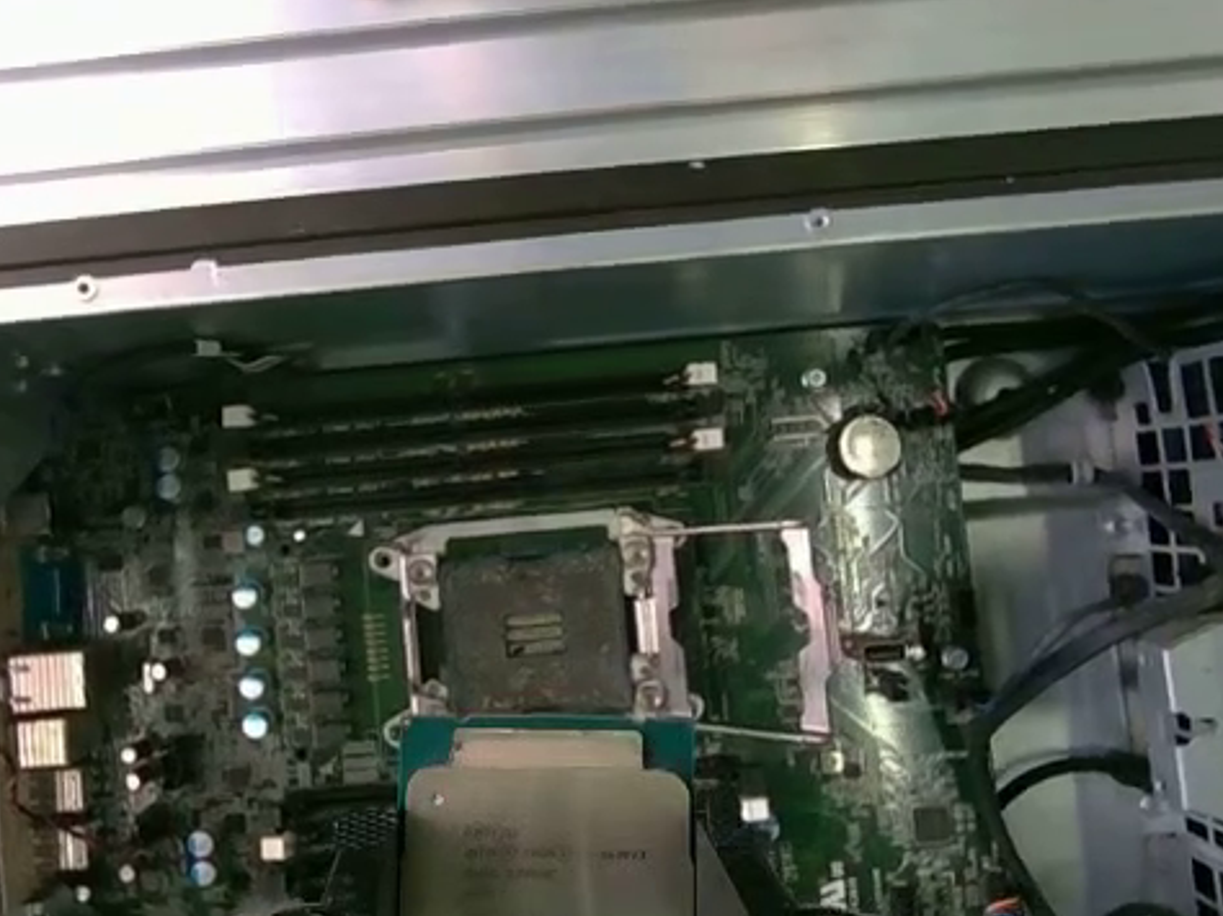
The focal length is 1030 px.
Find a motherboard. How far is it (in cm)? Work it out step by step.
Position in the image: (274, 556)
Endpoints: (10, 661), (975, 646)
Apparent size = sqrt((975 - 10)**2 + (661 - 646)**2) = 965 px
Real size ~ 30.2 cm
Distance = focal length * real size / apparent size = 1030 * 30.2 / 965 = 32.2 cm
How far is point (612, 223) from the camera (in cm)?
18.9
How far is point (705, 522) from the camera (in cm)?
33.4
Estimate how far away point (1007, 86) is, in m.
0.36
